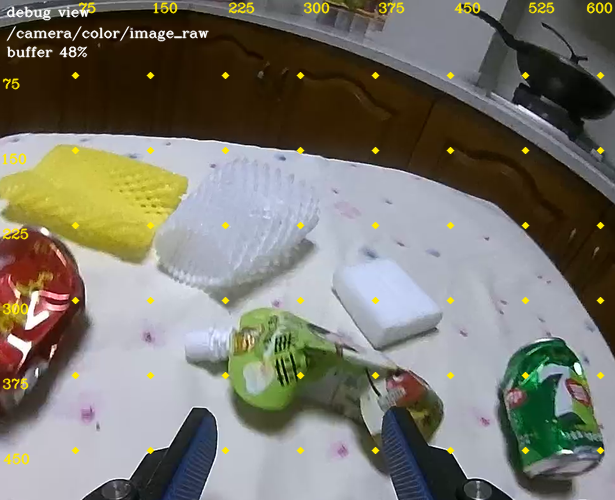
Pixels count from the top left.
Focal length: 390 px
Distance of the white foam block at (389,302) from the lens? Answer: The distance from the camera to the white foam block at (389,302) comes out to 25.0 centimetres.
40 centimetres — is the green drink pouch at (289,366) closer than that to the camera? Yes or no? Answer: yes
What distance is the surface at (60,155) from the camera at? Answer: Seen from the camera, the surface at (60,155) lies at a depth of 28.0 centimetres.
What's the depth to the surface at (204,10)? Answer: Relative to the camera, the surface at (204,10) sits at a depth of 111.4 centimetres.
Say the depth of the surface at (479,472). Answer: From where the picture was taken, the surface at (479,472) is about 18.3 centimetres away.
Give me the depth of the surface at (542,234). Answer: The camera depth at the surface at (542,234) is 77.4 centimetres.
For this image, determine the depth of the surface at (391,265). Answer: The depth of the surface at (391,265) is 28.5 centimetres.
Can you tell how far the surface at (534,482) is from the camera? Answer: From the viewpoint of this photo, the surface at (534,482) is 18.3 centimetres away.
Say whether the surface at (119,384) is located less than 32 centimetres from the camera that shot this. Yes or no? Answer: yes
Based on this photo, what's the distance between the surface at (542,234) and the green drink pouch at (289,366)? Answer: The real-world distance between the surface at (542,234) and the green drink pouch at (289,366) is approximately 81.5 centimetres.
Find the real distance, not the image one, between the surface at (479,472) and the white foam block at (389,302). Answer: The distance from the surface at (479,472) to the white foam block at (389,302) is 12.1 centimetres.
